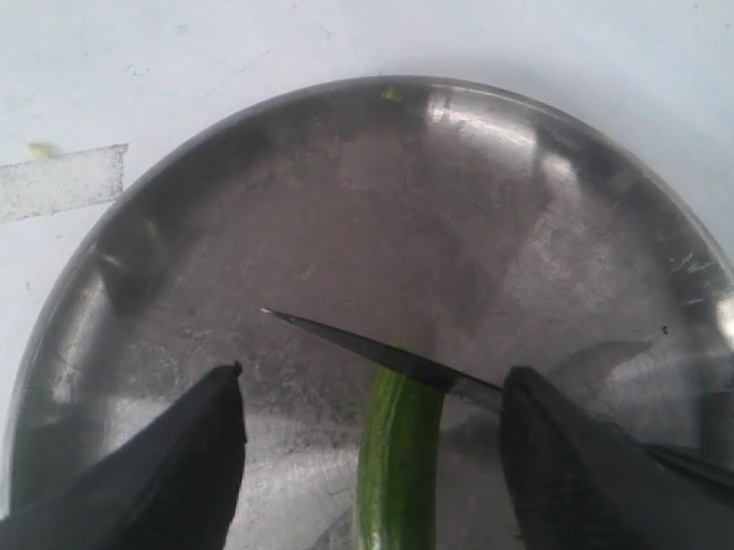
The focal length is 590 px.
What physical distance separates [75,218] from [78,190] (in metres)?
0.011

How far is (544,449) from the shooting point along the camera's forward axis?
0.317 feet

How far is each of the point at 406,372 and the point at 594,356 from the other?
0.072 metres

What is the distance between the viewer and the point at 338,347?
0.210m

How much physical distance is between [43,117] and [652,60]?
24.2 cm

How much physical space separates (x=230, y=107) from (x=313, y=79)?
34 millimetres

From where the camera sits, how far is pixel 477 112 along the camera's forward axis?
0.742 feet

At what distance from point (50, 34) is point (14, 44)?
0.044ft

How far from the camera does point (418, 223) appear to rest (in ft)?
0.725

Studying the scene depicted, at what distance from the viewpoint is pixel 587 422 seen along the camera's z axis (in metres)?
0.094

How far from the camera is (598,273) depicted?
0.226 meters

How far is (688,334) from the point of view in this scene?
226 millimetres

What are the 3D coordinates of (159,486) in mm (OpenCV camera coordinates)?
(-27, 27, 77)

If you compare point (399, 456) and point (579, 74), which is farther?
point (579, 74)

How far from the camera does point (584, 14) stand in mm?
248

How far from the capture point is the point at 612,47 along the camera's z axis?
24.6 centimetres

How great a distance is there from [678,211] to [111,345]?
21.6cm

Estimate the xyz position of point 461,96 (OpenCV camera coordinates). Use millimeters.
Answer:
(37, -70, 226)

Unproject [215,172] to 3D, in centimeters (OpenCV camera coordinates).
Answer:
(-5.5, -3.7, 21.1)
